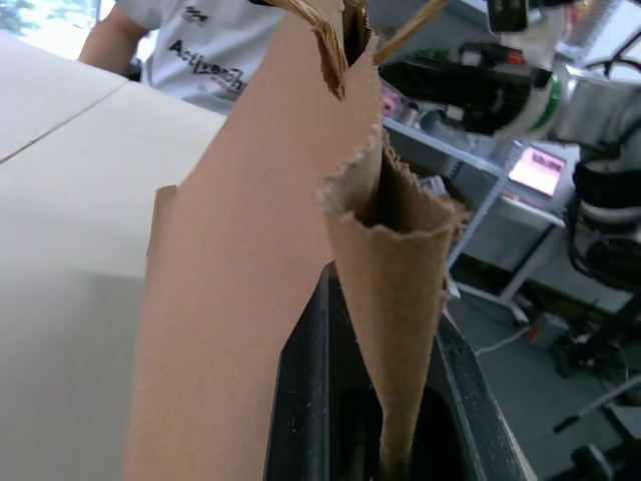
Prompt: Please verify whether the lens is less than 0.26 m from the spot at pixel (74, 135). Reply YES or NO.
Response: NO

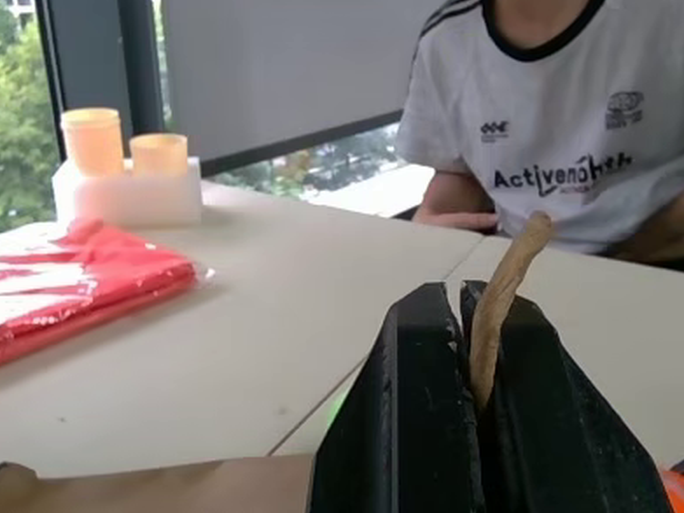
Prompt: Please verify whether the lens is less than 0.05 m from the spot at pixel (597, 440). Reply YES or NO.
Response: NO

